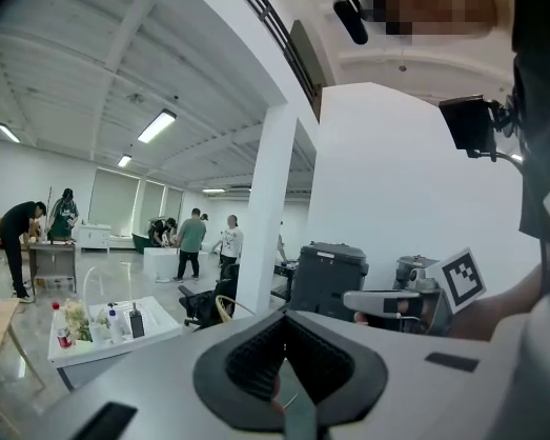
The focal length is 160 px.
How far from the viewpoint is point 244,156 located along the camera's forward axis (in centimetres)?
331.8

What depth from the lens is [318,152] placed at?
7.130ft

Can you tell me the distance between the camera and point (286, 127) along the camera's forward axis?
1.404 metres

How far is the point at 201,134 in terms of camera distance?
101.27 inches

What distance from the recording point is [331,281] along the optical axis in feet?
3.683

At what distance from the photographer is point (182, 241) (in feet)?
10.404

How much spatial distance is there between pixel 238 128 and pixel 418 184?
263.0cm

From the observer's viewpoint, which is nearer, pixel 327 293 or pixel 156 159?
pixel 327 293

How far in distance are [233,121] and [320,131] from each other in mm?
1285

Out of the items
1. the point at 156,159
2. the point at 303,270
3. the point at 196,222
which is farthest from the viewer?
the point at 156,159

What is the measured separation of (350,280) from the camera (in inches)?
41.84

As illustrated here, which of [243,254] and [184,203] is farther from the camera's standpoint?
[184,203]

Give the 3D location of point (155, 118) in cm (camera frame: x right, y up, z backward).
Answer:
(-151.3, 130.5, -158.2)

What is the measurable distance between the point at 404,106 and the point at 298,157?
1.970 m

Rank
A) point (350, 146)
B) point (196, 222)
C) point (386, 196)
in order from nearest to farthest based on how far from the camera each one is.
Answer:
point (386, 196), point (350, 146), point (196, 222)

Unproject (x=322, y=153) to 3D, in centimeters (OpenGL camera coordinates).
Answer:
(66.5, 96.1, -214.0)

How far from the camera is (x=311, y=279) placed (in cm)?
120.7

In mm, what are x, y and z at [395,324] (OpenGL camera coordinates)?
(162, -138, -154)

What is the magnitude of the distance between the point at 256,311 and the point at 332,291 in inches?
26.05

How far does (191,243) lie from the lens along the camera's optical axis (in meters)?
3.221

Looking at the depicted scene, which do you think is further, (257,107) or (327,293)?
(257,107)

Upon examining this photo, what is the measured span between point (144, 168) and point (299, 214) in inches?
207.49

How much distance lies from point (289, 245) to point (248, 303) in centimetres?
364.2
